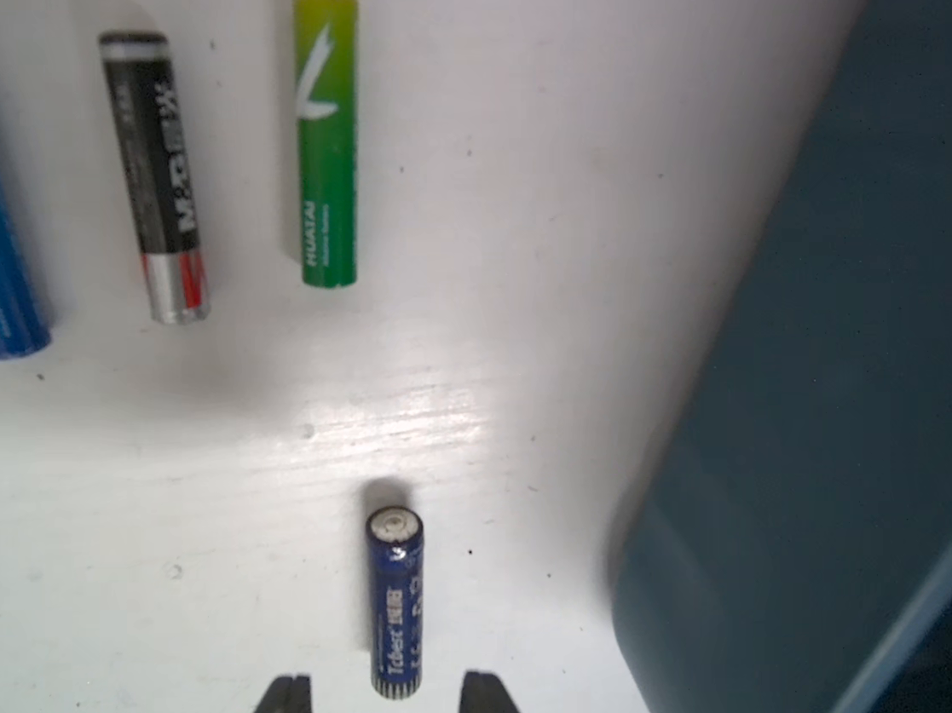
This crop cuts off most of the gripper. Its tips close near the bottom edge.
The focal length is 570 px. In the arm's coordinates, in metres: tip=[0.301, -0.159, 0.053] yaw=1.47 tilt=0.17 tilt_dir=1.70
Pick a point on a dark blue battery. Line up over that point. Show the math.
Dark blue battery: pixel (396, 525)
Spot straight below the gripper: (368, 550)
Gap right in the picture ≈ 0.007 m
Gap up in the picture ≈ 0.005 m
Picture right, in the arm's axes = (cos(yaw), sin(yaw)) = (cos(1.47), sin(1.47)) = (0.101, 0.995)
Picture up, in the arm's axes = (-sin(yaw), cos(yaw)) = (-0.995, 0.101)
Move = gap right × picture right + gap up × picture up = 0.007 × (0.101, 0.995) + 0.005 × (-0.995, 0.101) = (-0.004, 0.007) m
Target = tip + move = (0.301, -0.159) + (-0.004, 0.007) = (0.297, -0.152) m
Length of the move = √((-0.004)² + 0.007²) = 0.008 m
Lined up already (within 0.02 m)? 0.008 < 0.02, so yes
